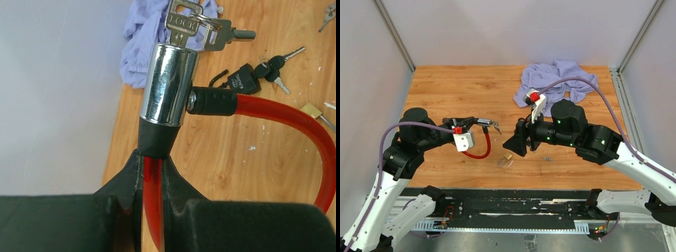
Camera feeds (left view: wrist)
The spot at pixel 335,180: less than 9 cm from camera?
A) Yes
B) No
B)
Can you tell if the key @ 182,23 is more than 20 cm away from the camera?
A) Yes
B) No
B)
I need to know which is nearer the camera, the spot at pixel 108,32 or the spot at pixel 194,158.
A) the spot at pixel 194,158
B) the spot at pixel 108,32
A)
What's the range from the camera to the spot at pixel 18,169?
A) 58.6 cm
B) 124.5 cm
A)
